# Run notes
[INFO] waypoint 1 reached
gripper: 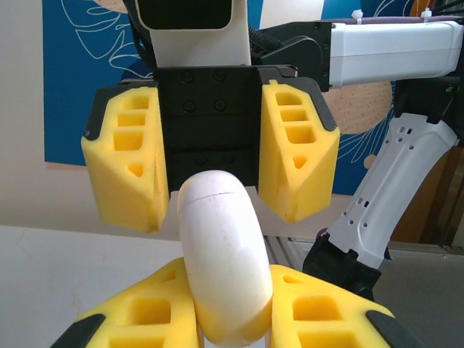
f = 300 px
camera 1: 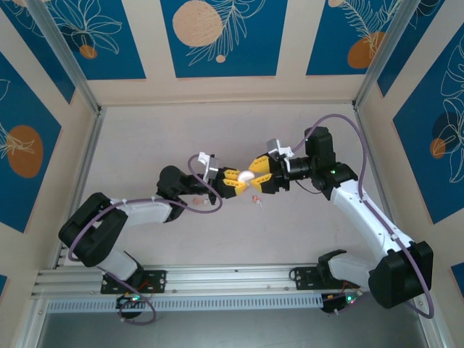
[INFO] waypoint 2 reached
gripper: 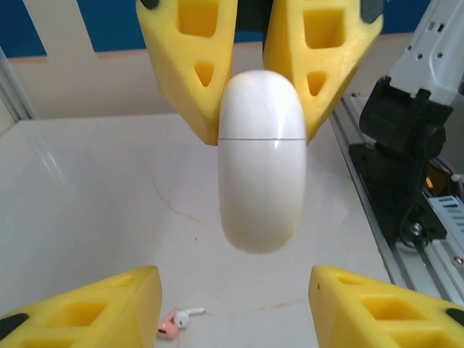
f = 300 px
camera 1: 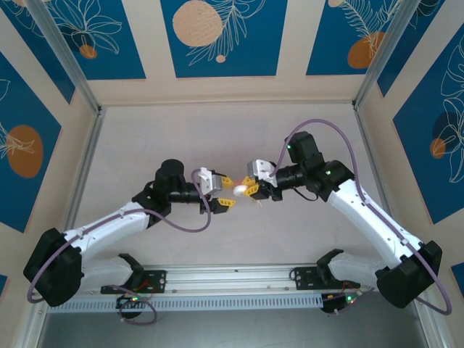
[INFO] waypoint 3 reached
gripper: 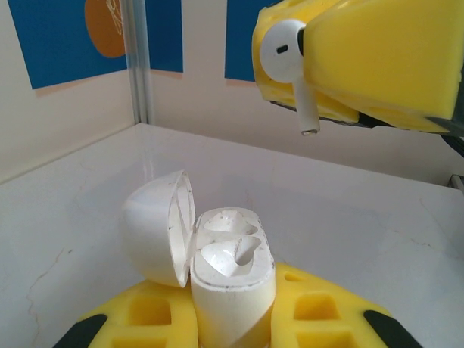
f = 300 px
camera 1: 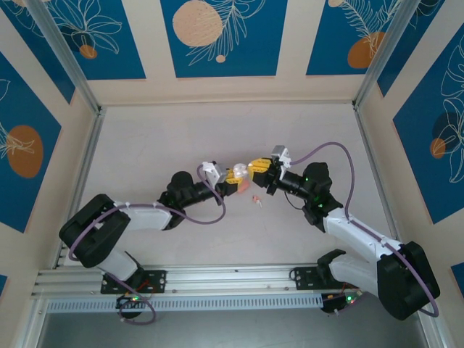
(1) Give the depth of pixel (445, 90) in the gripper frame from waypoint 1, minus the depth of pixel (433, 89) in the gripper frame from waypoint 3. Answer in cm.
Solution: 26.6
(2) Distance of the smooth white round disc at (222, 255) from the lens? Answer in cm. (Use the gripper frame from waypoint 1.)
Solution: 6.4
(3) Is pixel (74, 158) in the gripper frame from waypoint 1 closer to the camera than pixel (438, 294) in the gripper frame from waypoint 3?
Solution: No
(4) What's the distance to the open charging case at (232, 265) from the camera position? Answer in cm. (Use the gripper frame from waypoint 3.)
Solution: 7.0
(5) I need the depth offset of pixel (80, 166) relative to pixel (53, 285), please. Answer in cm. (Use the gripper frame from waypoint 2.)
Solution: 18.6
